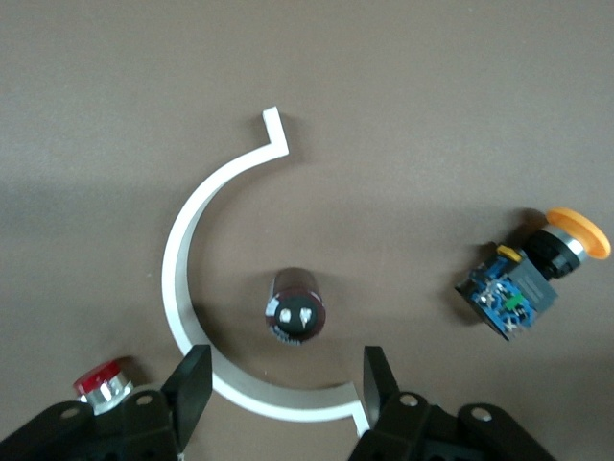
Please report the distance between the lens and the spot at (102,164). Use m.
0.215 m.
Estimate the camera's range to the spot at (176,204). Use m.
0.220 m.
How far does the camera sit from the spot at (316,439) (m)?
0.244 m.
what is distance between the spot at (176,204) and the spot at (154,134)
Use m.
0.041 m.
Distance of the spot at (268,36) from the lens (m)?
0.211 m.
Distance between the spot at (235,398) and the spot at (102,164) please
Use m.
0.155 m.
Quick sanity check: the spot at (235,398) more than 0.28 m out from the camera? (Y/N)
N.
